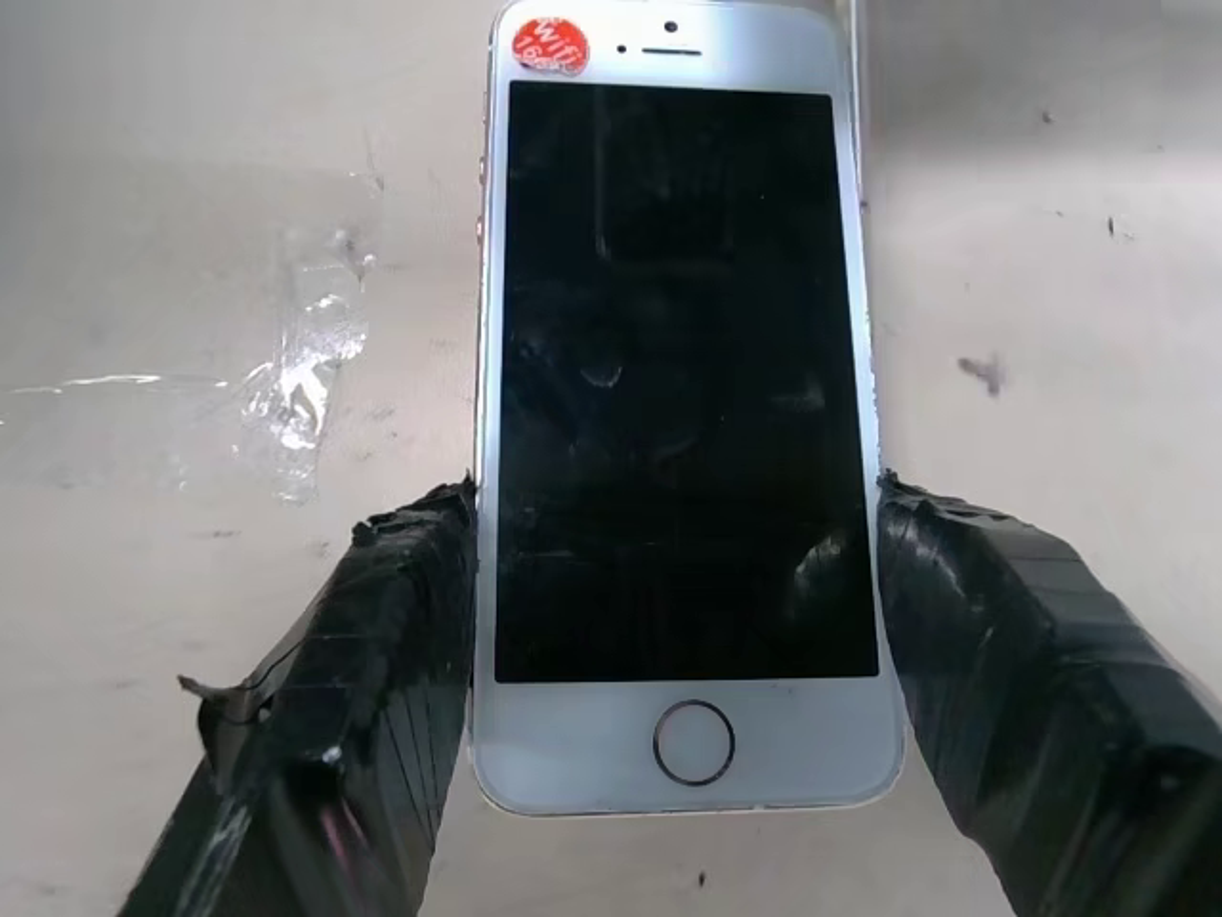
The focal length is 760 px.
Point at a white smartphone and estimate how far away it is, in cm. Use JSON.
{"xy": [680, 648], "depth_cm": 9.7}
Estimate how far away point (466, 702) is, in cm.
9.3
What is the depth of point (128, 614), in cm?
11.3
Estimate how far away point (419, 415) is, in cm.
12.1
